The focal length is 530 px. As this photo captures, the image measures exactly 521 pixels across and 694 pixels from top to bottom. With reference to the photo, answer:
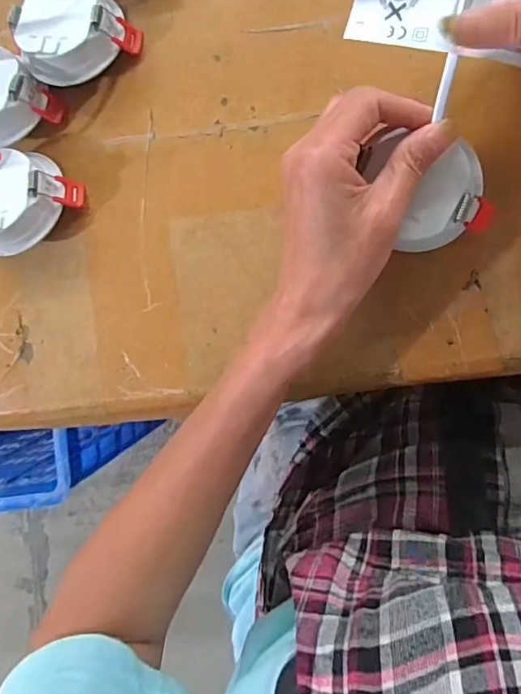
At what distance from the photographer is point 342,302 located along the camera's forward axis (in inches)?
9.87

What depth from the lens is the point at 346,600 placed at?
27.6cm

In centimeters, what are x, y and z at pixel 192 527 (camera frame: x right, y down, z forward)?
(-3.5, 9.1, 31.2)

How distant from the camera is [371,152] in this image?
0.262m

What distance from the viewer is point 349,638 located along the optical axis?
23.8cm

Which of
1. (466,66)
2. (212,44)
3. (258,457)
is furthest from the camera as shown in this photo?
(258,457)

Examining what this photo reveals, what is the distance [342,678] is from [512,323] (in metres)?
0.190

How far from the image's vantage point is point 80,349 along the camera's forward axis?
36.8 cm

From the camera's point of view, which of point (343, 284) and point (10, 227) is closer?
point (343, 284)

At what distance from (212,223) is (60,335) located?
129 mm

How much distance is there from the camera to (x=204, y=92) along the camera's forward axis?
12.72 inches

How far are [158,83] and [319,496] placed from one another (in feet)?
0.992

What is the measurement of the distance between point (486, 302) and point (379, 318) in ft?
0.205

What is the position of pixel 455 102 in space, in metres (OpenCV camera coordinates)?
(0.117, -0.147, 0.285)

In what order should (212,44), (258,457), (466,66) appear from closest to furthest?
(466,66) → (212,44) → (258,457)

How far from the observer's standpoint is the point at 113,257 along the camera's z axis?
0.354 meters

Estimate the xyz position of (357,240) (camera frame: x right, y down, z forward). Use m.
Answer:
(0.045, -0.051, 0.237)

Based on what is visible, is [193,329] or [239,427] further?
[193,329]

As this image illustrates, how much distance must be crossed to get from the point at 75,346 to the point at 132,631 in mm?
166

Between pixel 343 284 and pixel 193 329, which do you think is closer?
pixel 343 284

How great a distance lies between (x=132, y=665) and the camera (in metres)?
0.301

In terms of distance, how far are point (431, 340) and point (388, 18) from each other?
0.591 ft

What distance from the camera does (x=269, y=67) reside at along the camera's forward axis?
31.1 cm
